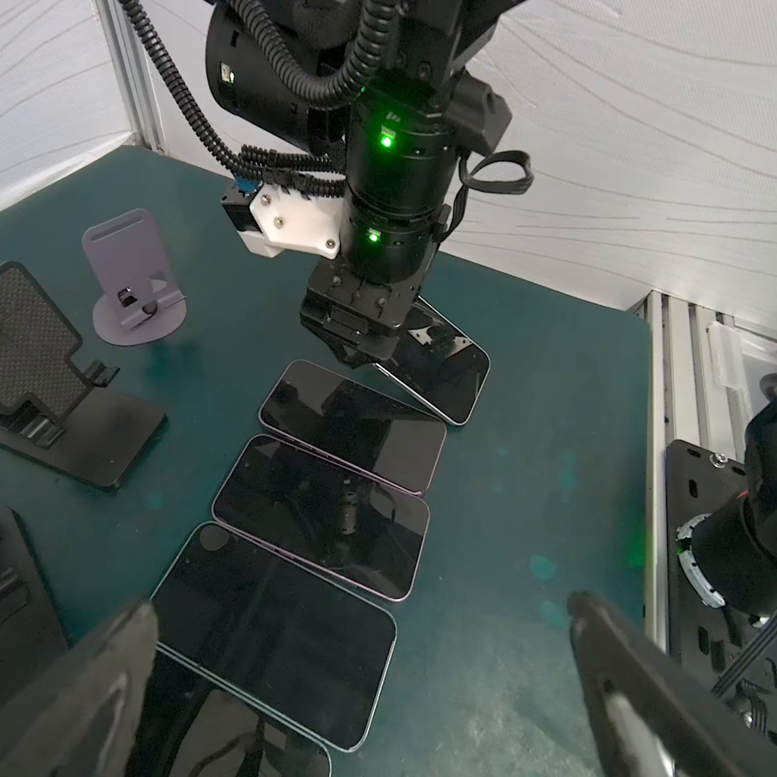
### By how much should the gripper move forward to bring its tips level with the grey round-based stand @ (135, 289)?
Looks like 304 mm.

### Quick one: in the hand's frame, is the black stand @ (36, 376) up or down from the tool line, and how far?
Move the gripper 43 mm down.

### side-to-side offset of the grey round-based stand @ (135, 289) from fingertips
Something like 189 mm left.

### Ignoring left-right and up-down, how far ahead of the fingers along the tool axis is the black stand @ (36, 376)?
The black stand @ (36, 376) is 196 mm ahead.

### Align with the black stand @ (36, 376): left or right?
Left, as far as I can tell.

